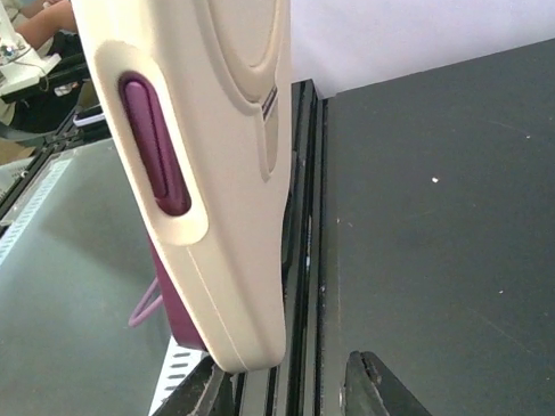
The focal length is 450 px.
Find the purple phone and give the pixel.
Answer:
(152, 157)

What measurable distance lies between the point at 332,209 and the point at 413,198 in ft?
0.29

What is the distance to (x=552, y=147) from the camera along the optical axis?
0.47m

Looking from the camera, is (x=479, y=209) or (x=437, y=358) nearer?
(x=437, y=358)

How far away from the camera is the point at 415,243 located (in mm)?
434

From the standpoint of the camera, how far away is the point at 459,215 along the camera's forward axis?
0.44 m

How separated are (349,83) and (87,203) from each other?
472 mm

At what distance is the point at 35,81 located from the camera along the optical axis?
48.68 inches

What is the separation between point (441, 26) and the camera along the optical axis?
2.241ft

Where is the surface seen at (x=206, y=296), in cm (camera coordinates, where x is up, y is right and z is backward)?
(-1.4, -1.1, -7.1)

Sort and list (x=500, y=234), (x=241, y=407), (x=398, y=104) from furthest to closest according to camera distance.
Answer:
(x=398, y=104), (x=500, y=234), (x=241, y=407)

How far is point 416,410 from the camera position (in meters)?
0.07

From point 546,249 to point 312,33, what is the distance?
488mm

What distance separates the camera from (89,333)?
48.8 cm

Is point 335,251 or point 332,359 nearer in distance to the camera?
point 332,359

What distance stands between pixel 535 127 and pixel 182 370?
45.6cm

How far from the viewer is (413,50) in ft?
2.34

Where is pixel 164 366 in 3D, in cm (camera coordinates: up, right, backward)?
(-15.2, -10.8, -42.2)
